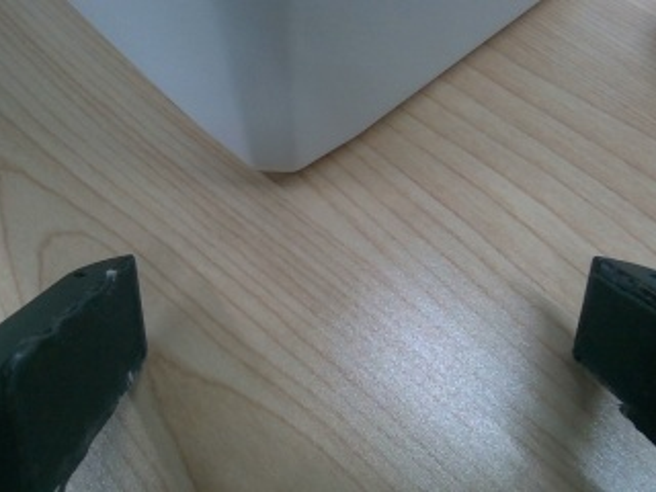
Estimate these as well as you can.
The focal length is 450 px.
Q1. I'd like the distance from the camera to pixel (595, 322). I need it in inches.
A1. 3.0 inches from the camera.

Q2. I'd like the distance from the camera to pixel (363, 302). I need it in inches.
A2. 4.0 inches from the camera.

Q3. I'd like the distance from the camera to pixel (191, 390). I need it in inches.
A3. 3.7 inches from the camera.

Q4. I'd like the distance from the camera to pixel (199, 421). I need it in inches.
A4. 3.6 inches from the camera.

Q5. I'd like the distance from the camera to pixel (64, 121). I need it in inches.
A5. 4.9 inches from the camera.

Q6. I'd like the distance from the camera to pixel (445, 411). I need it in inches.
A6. 3.6 inches from the camera.

